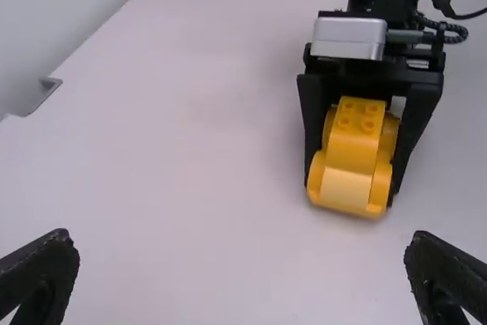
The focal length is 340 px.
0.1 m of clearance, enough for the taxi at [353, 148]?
Yes.
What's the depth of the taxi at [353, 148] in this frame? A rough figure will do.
~23 cm.
